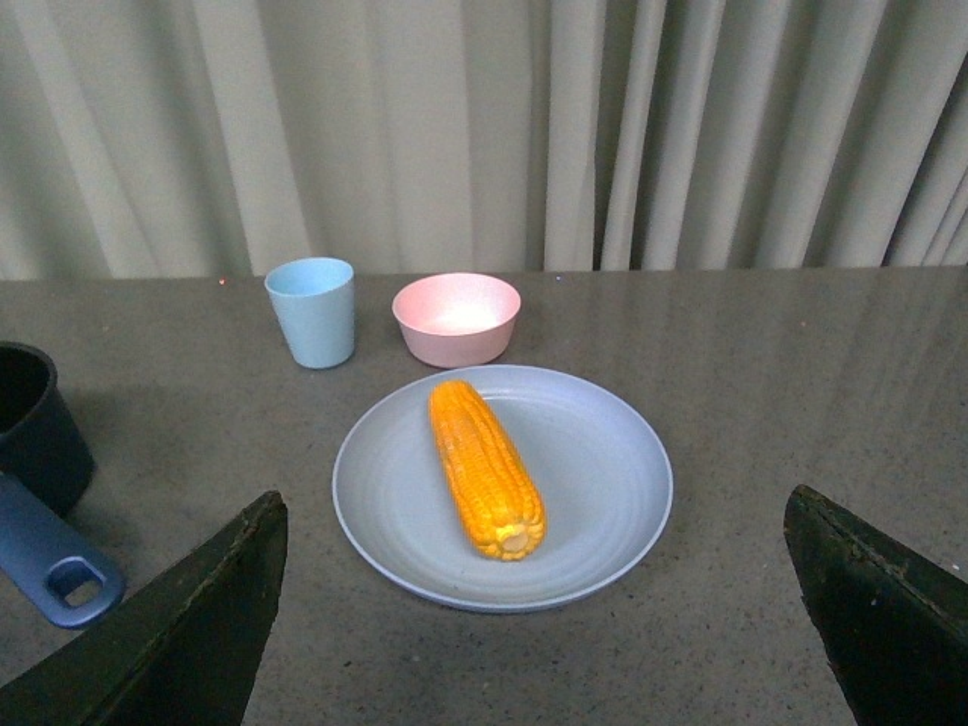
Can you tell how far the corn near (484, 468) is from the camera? Roughly 14.6 in
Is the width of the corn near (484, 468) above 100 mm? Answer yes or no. No
